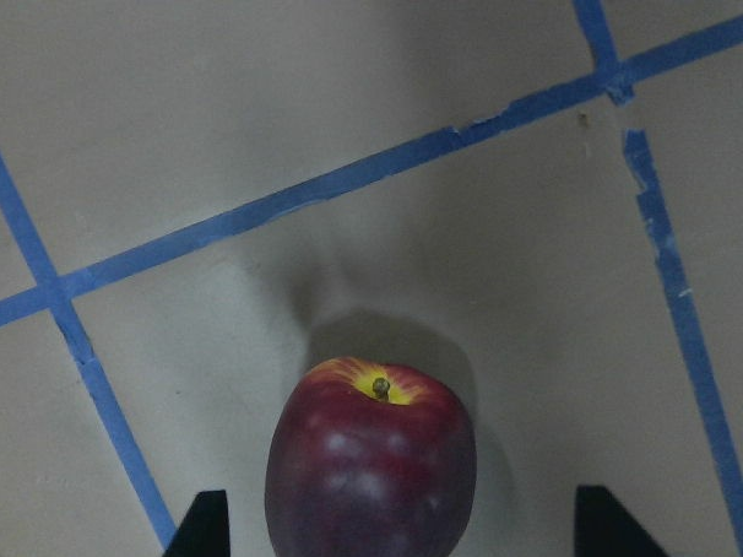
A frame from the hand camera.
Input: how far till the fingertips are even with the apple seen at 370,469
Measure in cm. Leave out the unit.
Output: 1.9
